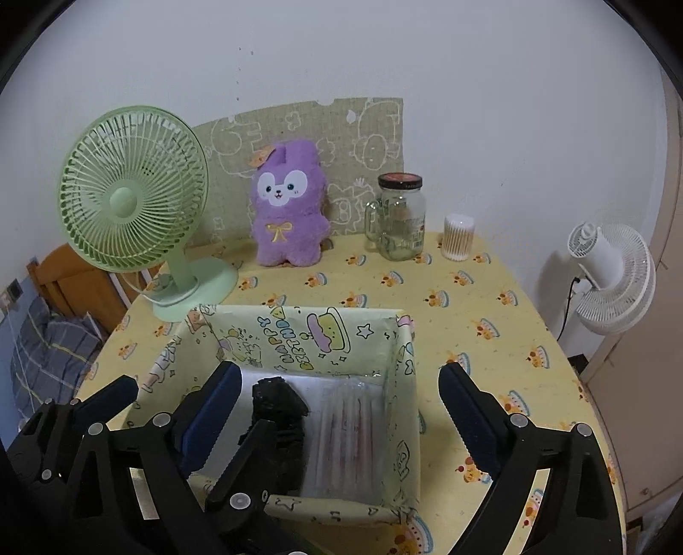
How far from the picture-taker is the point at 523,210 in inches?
19.39

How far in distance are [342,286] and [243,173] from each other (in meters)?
0.309

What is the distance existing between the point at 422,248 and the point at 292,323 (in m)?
0.318

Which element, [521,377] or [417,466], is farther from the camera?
[521,377]

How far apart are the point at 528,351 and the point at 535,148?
46.5 centimetres

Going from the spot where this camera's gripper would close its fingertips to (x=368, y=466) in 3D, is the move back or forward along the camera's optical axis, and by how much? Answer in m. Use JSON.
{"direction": "forward", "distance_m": 0.051}

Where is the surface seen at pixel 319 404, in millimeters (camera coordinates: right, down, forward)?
(-19, 105, 233)

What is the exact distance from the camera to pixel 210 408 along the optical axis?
81mm

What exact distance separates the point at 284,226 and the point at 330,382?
273mm

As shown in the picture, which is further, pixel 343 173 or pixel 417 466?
pixel 343 173

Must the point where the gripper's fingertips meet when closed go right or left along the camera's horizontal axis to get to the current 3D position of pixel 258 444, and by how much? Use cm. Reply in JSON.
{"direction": "left", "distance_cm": 3.3}

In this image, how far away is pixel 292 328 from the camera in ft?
0.730

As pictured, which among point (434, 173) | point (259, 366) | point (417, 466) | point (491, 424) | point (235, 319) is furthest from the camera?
point (434, 173)

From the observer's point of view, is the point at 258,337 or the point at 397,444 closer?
the point at 397,444

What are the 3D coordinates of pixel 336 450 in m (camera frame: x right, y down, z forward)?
(-0.003, 0.132, 0.192)

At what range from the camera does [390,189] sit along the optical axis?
0.381 metres

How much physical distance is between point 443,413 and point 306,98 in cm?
52.2

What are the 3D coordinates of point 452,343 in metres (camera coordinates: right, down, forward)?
(0.136, 0.062, 0.292)

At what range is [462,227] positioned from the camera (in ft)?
1.321

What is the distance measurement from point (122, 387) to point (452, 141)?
589 mm

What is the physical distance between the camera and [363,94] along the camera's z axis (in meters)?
0.377

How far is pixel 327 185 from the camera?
0.487 metres

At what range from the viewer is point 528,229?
520 mm

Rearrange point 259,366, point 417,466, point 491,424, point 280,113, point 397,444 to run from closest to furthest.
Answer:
point 491,424, point 417,466, point 397,444, point 259,366, point 280,113

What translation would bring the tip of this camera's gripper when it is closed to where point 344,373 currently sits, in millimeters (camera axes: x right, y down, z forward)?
(3, 41, 114)

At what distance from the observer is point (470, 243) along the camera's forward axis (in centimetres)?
42.4

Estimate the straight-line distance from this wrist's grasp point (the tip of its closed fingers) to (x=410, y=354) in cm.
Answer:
6.2
